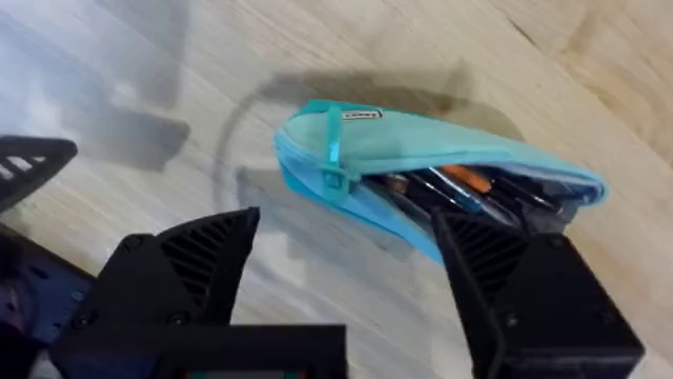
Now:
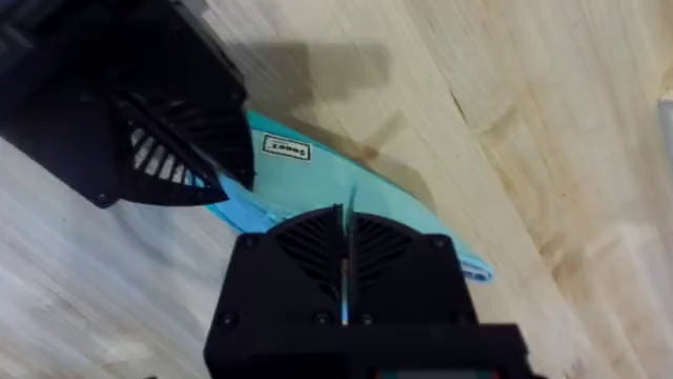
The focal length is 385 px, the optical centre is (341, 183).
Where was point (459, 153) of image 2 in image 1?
[538, 81]
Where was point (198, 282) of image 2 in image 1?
[315, 266]
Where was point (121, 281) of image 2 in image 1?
[253, 277]
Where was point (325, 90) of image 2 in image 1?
[382, 60]
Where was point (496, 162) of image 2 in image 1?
[586, 79]
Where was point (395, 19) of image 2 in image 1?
out of view
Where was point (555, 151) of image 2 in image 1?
[658, 46]
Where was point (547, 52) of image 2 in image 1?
out of view
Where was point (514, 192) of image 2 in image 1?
[618, 106]
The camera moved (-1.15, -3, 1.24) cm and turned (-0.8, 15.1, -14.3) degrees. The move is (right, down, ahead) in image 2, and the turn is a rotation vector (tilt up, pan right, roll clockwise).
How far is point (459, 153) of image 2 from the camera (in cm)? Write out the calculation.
Same point in image 1: (538, 81)
Lens distortion: small
Corrected for the turn = (538, 81) rotated by (0.8, -15.1, 14.3) degrees = (441, 121)
Disparity in y = 121 − 153 = -32 px
Pixels from centre = 121 − 183 = -62 px
Depth = (focal length × move down − pixels from centre × move ahead) ÷ disparity = (385 × (-3) − (-62) × 1.24) ÷ (-32) = (-1155 − (-76.88)) ÷ (-32) = -1078.12 ÷ (-32) = 33.7 cm
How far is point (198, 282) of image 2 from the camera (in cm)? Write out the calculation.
Same point in image 1: (315, 266)
Lens distortion: small
Corrected for the turn = (315, 266) rotated by (0.8, -15.1, 14.3) degrees = (189, 243)
Disparity in y = 243 − 282 = -39 px
Pixels from centre = 243 − 183 = 60 px
Depth = (focal length × move down − pixels from centre × move ahead) ÷ disparity = (385 × (-3) − 60 × 1.24) ÷ (-39) = (-1155 − 74.4) ÷ (-39) = -1229.4 ÷ (-39) = 31.5 cm
